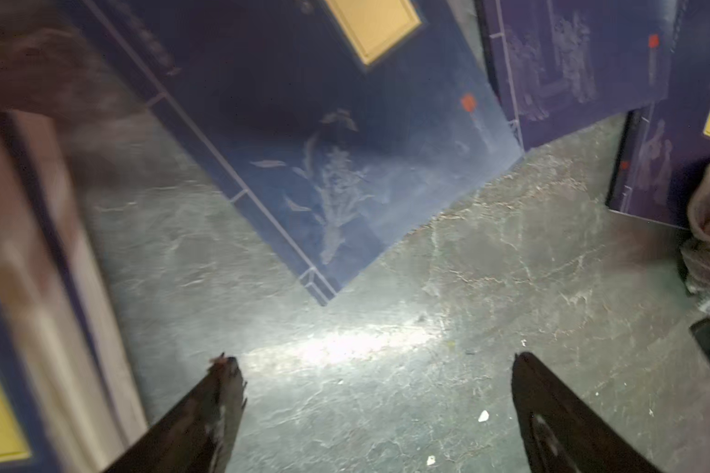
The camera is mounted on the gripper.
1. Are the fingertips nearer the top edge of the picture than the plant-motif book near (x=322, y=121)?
No
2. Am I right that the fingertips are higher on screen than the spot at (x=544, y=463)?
Yes
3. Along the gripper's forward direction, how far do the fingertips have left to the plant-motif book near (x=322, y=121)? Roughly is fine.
Roughly 9 centimetres
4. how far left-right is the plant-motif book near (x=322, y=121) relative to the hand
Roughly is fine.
3 centimetres to the left
